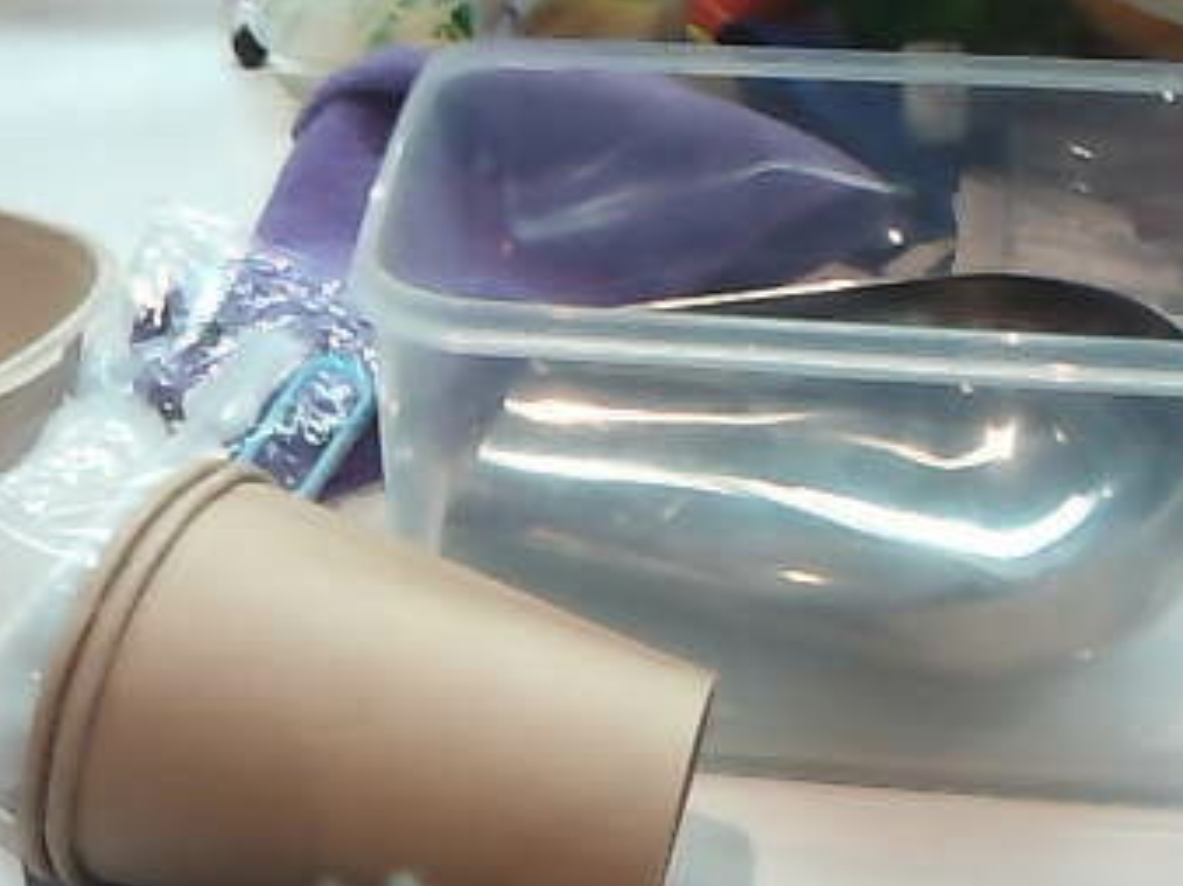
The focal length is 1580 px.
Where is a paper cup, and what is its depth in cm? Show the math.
Location: (292, 698)
Edge pixels: (60, 650), (676, 813)
Size in the image = √((676 - 60)² + (813 - 650)²) = 637 px
Physical size ≈ 9.8 cm
Depth = focal length · physical size / size in the image = 1580 · 9.8 / 637 = 24.3 cm
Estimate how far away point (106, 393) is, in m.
0.370
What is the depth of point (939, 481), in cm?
28.2
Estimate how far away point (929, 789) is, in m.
0.314
